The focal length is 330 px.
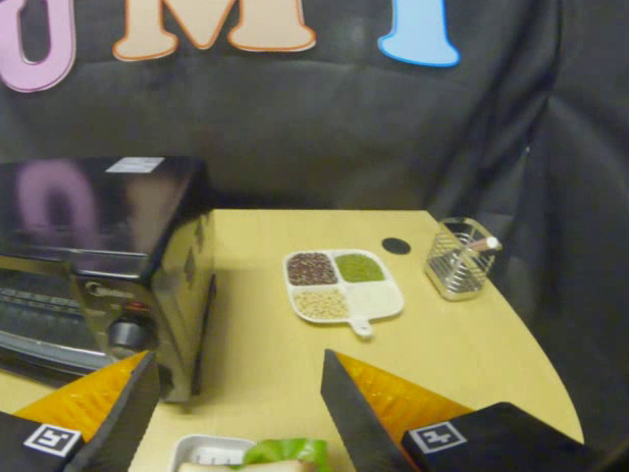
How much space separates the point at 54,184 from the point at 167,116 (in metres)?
0.37

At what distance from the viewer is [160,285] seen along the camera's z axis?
0.577 ft

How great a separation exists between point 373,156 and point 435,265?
28.6 centimetres

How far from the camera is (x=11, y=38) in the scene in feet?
1.16

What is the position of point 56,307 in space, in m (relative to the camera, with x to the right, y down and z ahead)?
(-0.281, 0.097, 0.283)

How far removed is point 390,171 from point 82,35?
2.291ft

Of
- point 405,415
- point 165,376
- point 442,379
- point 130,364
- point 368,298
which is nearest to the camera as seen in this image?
point 405,415

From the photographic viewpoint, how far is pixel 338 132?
0.60m

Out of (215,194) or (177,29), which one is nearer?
(177,29)

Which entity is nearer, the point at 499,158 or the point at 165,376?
the point at 165,376

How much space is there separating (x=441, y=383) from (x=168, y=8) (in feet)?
2.46

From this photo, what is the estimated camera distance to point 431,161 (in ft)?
2.17

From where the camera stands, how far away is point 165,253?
0.19 m

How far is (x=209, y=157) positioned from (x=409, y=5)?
1.733 feet

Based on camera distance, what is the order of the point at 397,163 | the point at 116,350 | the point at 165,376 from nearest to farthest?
the point at 116,350 → the point at 165,376 → the point at 397,163

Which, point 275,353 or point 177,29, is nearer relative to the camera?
point 275,353

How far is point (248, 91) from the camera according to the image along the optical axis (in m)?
0.54

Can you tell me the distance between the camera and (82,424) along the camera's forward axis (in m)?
0.07

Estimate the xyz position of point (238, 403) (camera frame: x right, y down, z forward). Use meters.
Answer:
(-0.064, 0.182, 0.274)

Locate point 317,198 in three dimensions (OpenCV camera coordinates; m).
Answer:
(0.008, -0.088, 0.682)

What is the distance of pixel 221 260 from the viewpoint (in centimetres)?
46.3

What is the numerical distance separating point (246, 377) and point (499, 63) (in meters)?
0.79

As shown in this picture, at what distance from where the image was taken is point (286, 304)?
40.3 centimetres
